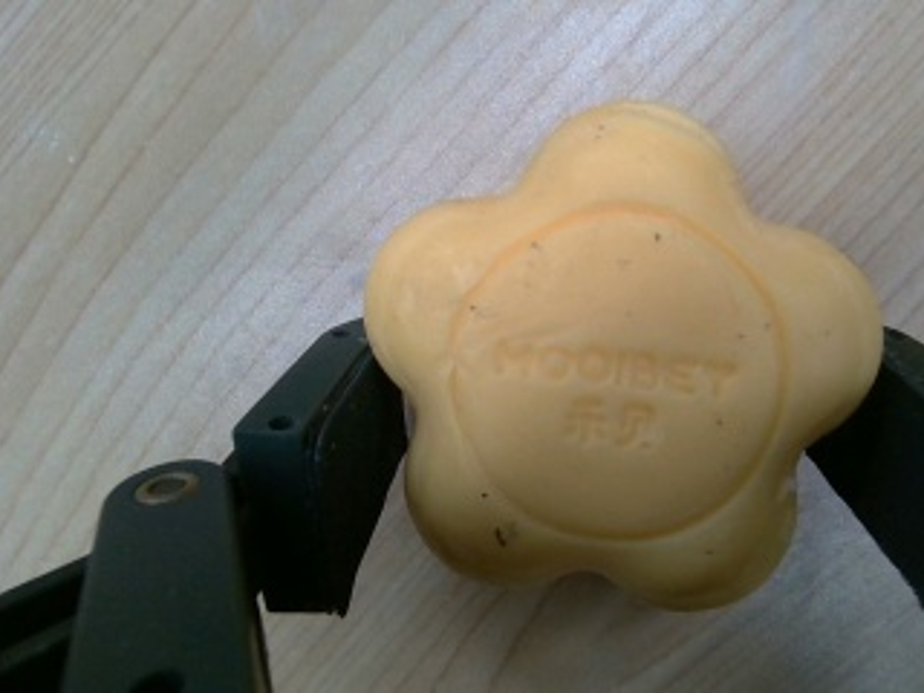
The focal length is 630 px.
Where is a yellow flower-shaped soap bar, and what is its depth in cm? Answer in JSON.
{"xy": [625, 336], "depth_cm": 5.9}
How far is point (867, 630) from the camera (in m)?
0.107
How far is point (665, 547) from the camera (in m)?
0.064
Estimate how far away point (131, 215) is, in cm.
10.8
